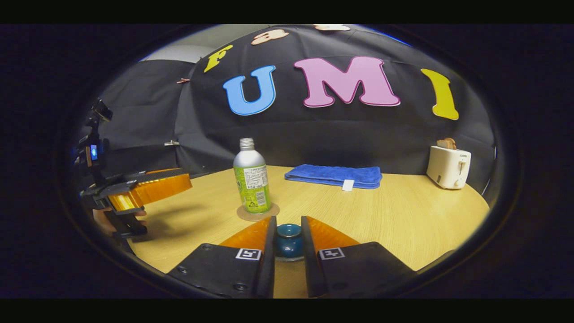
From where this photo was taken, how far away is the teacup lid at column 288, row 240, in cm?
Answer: 11.0 centimetres.
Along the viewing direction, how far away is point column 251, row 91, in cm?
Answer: 54.8 centimetres.
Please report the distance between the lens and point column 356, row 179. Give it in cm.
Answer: 39.4 centimetres.
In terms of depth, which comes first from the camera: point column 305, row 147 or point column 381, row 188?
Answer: Point column 381, row 188.
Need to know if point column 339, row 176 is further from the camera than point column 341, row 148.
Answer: No.
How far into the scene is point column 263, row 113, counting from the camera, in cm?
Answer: 60.1 centimetres.
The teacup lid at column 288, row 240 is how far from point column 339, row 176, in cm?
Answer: 37.0 centimetres.
